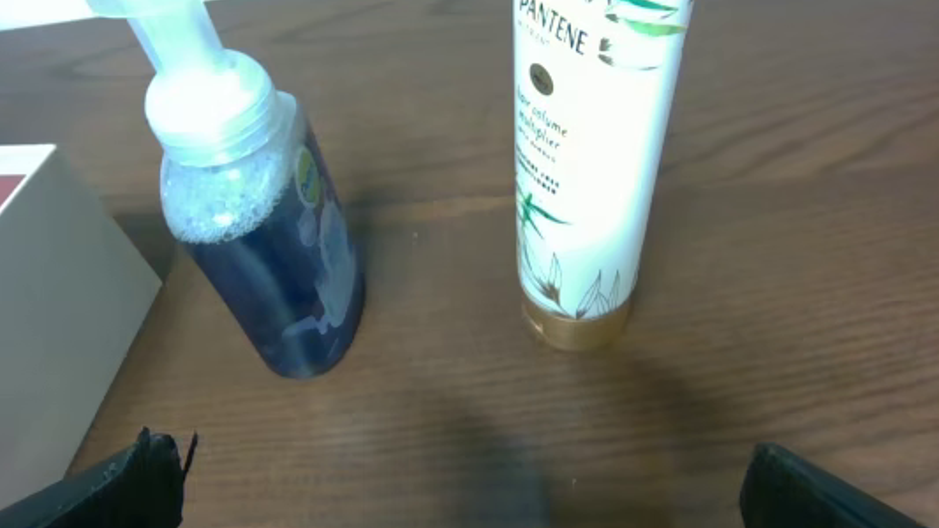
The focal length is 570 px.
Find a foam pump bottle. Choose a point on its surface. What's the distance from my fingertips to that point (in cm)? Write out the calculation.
Where the fingertips would meet: pixel (458, 487), depth ≈ 9.5 cm
Foam pump bottle: pixel (247, 194), depth ≈ 18.9 cm
Forward = object depth − fingertip depth = 18.9 − 9.5 = 9.4 cm
Right of the fingertips ≈ -7.0 cm
Down from the fingertips ≈ -6.2 cm
Distance = √(forward² + right² + down²) = √(9.4² + (-7.0)² + (-6.2)²) = 13.3 cm
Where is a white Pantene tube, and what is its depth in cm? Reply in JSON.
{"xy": [599, 18], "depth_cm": 13.9}
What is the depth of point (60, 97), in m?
0.455
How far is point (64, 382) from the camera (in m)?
0.243
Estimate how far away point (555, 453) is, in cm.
22.2
